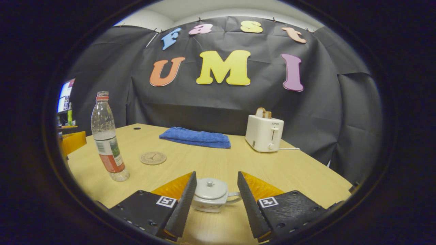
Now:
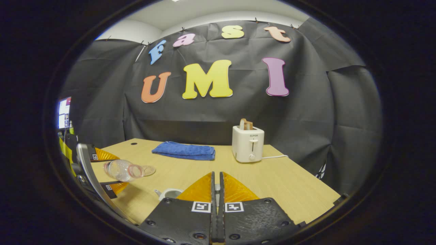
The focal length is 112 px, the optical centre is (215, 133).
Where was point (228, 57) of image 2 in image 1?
[247, 49]
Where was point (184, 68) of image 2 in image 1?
[201, 54]
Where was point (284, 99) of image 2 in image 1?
[298, 94]
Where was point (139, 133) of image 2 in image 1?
[142, 118]
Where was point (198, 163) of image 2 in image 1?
[214, 150]
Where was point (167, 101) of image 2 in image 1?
[178, 85]
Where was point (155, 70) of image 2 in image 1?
[167, 55]
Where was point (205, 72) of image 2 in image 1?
[223, 59]
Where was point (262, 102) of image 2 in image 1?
[278, 95]
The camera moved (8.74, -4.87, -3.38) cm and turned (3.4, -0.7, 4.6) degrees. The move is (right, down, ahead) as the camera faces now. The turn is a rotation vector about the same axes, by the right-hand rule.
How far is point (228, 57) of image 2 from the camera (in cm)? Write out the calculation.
In image 1: (247, 49)
Lens distortion: too large to triangulate
Depth by eye ≈ 63.1 cm
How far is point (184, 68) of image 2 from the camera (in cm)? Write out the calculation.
In image 1: (201, 54)
Lens distortion: too large to triangulate
Depth by eye ≈ 73.0 cm
